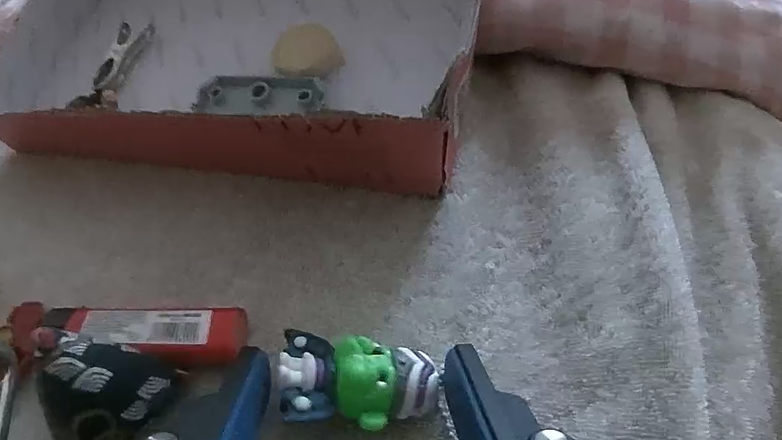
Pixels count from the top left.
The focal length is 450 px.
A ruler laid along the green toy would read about 42 mm.
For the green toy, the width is 22 mm.
